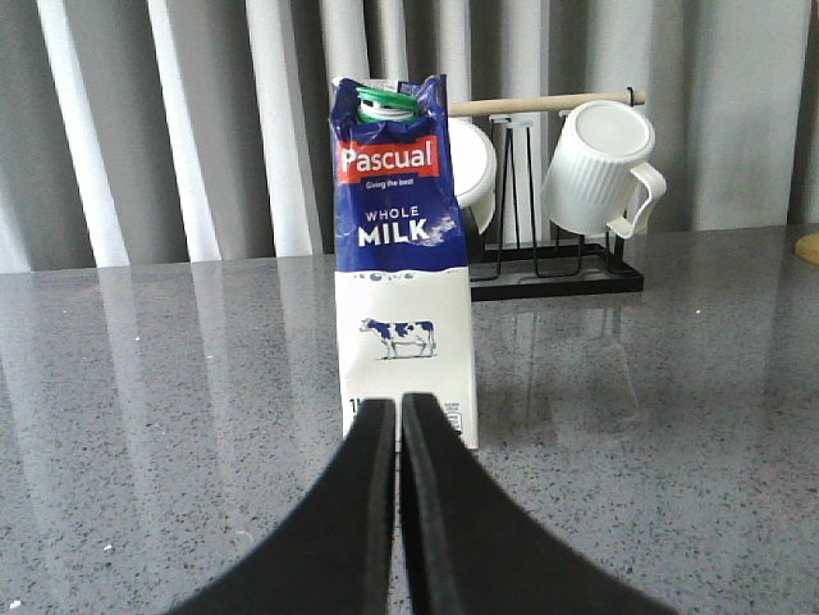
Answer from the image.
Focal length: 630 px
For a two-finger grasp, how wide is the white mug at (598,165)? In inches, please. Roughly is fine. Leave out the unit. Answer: 4
